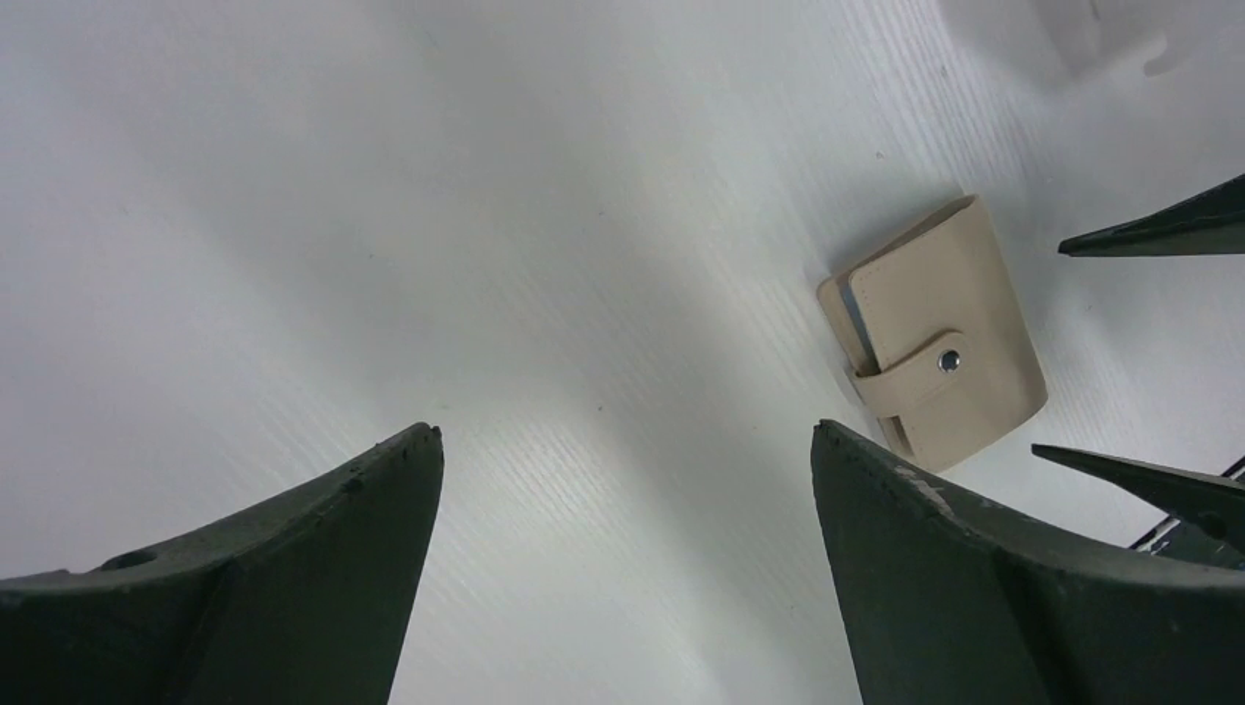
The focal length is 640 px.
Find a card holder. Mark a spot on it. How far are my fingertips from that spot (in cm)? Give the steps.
Where the fingertips would meet: at (624, 434), depth ~ 14.9 cm
Card holder: at (922, 307), depth ~ 26.8 cm
Forward = object depth - fingertip depth = 26.8 - 14.9 = 11.9 cm
Right of the fingertips ~ 12.5 cm
Down from the fingertips ~ -3.8 cm
Distance = sqrt(forward**2 + right**2 + down**2) = sqrt(11.9**2 + 12.5**2 + (-3.8)**2) = 17.7 cm
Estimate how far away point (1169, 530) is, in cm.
35.1
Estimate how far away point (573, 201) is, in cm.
24.0
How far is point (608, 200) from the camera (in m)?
0.242
